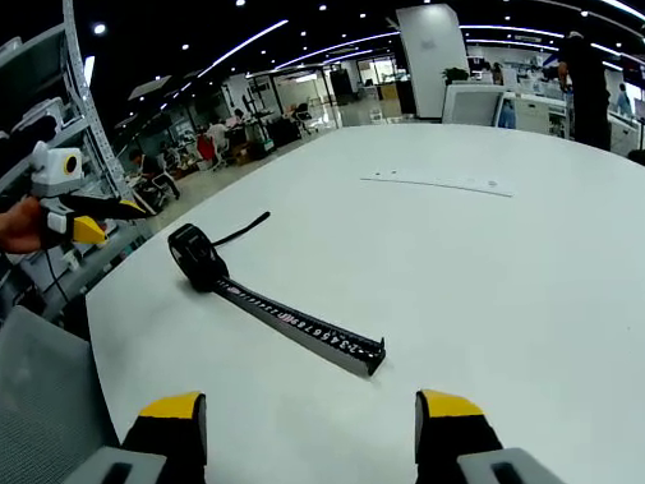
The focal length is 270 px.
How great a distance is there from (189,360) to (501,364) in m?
0.303

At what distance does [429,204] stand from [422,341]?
250 millimetres

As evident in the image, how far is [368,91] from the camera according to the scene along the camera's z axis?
5.399 meters

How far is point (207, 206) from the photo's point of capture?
68.4 cm

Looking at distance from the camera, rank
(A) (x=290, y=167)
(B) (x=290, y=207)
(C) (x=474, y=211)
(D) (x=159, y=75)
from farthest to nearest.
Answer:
(D) (x=159, y=75) → (A) (x=290, y=167) → (B) (x=290, y=207) → (C) (x=474, y=211)

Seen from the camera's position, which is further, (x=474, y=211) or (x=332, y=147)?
(x=332, y=147)

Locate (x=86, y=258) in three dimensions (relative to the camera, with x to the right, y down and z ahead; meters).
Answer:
(-1.082, 0.044, 0.891)

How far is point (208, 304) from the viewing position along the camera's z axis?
0.324 meters

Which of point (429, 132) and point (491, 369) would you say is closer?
point (491, 369)

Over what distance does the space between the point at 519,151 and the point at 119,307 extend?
3.144 ft

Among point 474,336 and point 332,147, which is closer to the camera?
point 474,336

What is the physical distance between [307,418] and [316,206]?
0.371 m

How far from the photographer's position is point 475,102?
3.020ft

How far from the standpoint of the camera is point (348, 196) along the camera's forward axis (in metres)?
0.492

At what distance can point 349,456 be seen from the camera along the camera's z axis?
0.142 meters

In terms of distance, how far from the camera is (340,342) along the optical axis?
0.703ft

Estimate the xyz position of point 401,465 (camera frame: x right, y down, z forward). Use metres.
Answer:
(0.055, 0.145, 0.127)

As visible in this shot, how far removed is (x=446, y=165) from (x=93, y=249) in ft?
4.649

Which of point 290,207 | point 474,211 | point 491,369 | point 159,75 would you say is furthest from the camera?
point 159,75

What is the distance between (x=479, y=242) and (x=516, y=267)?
0.205ft

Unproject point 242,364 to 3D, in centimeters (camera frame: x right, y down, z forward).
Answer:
(-7.7, 11.7, 23.2)

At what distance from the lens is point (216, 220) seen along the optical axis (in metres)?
0.570

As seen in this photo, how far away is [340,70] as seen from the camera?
5.323m
